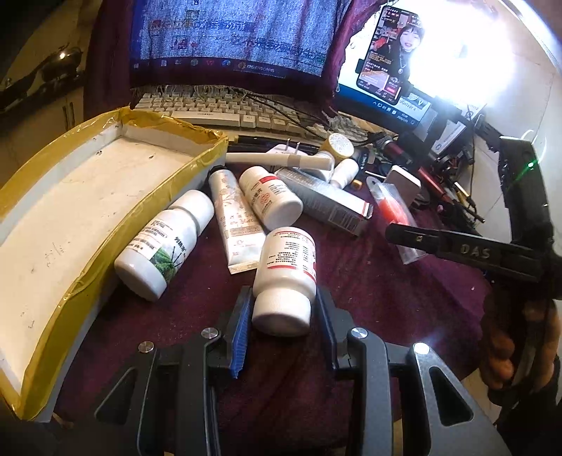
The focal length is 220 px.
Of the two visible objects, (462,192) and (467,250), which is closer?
(467,250)

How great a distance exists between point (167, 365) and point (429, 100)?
1.303 feet

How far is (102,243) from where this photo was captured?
3.36 inches

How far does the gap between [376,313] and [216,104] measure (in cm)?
35.5

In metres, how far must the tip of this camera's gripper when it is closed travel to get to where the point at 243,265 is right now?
0.03

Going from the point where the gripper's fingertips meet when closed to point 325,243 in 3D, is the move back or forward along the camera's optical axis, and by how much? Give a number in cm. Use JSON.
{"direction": "forward", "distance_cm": 5.5}

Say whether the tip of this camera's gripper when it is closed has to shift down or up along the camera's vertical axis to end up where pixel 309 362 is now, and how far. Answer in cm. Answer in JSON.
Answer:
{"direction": "down", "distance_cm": 4.1}

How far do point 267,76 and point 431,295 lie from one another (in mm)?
414

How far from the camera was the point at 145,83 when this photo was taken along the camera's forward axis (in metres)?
0.24

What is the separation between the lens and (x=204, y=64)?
254 millimetres

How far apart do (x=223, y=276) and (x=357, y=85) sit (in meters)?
0.32

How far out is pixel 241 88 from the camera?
31.5 cm

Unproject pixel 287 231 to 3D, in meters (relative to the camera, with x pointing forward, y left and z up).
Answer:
(0.131, -0.004, 0.003)

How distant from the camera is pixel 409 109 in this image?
393 mm

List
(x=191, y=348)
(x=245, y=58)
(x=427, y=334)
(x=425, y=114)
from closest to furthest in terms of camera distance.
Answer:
(x=191, y=348), (x=427, y=334), (x=245, y=58), (x=425, y=114)

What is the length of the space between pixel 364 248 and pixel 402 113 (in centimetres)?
43.8

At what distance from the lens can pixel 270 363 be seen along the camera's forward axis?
109 mm

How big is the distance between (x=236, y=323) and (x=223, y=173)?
0.14 metres

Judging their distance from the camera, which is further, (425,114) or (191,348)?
(425,114)

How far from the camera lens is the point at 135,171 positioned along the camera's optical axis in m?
0.18

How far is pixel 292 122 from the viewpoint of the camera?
1.012 feet

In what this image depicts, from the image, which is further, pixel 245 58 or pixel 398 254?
pixel 245 58

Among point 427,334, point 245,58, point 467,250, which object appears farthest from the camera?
point 245,58

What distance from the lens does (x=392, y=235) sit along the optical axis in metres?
0.18

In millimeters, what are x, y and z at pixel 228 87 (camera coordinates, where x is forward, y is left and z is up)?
(306, 95, 265)

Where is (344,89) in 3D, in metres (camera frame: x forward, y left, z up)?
(0.357, -0.129, 0.307)

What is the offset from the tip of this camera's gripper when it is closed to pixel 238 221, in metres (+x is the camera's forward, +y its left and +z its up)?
(0.029, 0.033, 0.047)
